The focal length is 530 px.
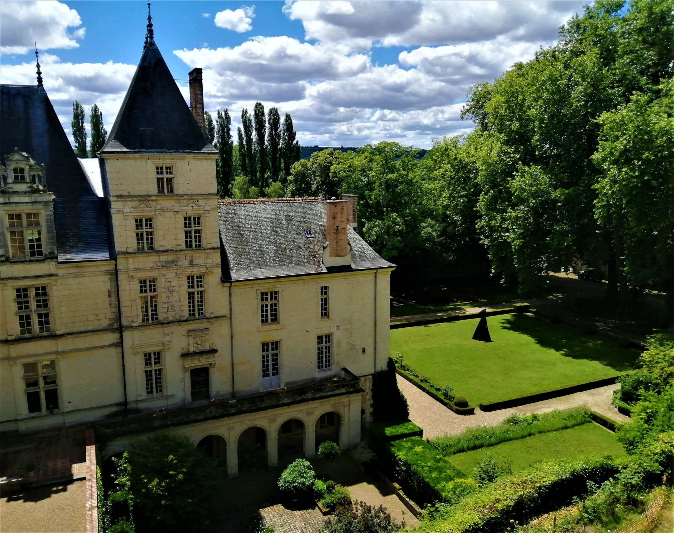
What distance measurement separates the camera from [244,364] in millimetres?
29469

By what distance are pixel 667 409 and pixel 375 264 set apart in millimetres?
17152

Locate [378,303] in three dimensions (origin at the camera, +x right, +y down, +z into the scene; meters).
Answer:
(2.58, 2.26, 32.50)

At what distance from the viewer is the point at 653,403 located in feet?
90.7

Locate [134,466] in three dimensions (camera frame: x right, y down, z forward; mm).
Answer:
(-8710, 8602, 22609)

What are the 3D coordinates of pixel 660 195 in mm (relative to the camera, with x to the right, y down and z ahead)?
(24558, -5349, 39812)

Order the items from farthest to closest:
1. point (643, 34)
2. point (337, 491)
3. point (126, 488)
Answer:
point (643, 34)
point (337, 491)
point (126, 488)

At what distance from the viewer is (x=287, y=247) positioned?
31.0m

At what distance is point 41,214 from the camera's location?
79.8ft

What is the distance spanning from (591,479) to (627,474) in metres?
1.58

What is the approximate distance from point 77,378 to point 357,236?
18.0 meters

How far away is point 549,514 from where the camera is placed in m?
23.0

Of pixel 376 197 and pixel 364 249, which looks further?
pixel 376 197

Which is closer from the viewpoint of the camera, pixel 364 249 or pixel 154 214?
pixel 154 214

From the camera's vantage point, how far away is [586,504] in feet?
74.6

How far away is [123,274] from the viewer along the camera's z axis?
26.1 meters

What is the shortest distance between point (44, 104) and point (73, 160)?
3013 mm

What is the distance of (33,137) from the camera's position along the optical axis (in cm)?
2598

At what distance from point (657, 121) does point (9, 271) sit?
141 feet

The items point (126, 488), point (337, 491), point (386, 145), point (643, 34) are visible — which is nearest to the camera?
point (126, 488)

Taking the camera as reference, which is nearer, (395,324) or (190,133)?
(190,133)

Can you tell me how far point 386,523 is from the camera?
23438 millimetres

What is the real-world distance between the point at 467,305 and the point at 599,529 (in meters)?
37.3
